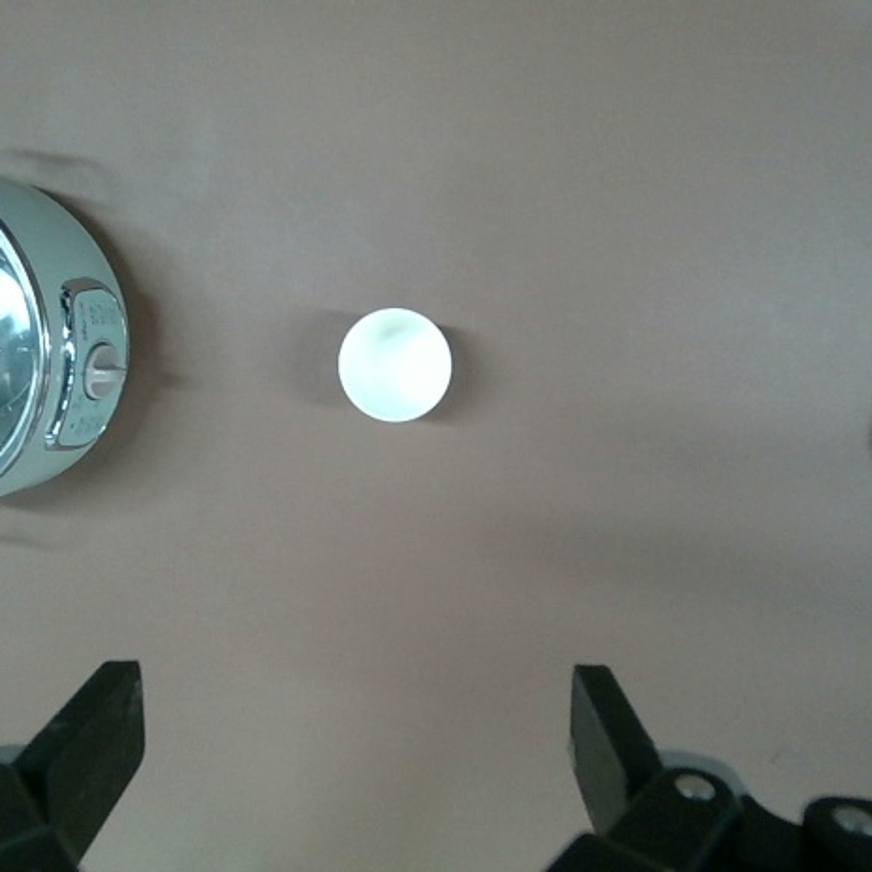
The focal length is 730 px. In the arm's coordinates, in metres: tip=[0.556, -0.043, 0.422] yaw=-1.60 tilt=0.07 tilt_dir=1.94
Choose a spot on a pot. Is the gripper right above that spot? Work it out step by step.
Pot: pixel (79, 346)
Where the gripper would land: (425, 444)
Gap right in the picture ≈ -0.227 m
Gap up in the picture ≈ 0.083 m
Picture right, in the arm's axes = (cos(yaw), sin(yaw)) = (cos(-1.60), sin(-1.60)) = (-0.029, -1.000)
Picture up, in the arm's axes = (-sin(yaw), cos(yaw)) = (1.000, -0.029)
Move = gap right × picture right + gap up × picture up = -0.227 × (-0.029, -1.000) + 0.083 × (1.000, -0.029) = (0.090, 0.225) m
Goal = tip + move = (0.556, -0.043) + (0.090, 0.225) = (0.646, 0.182) m
Distance to move = √(0.090² + 0.225²) = 0.242 m
Lined up (within 0.02 m)? 0.242 ≥ 0.02, so no
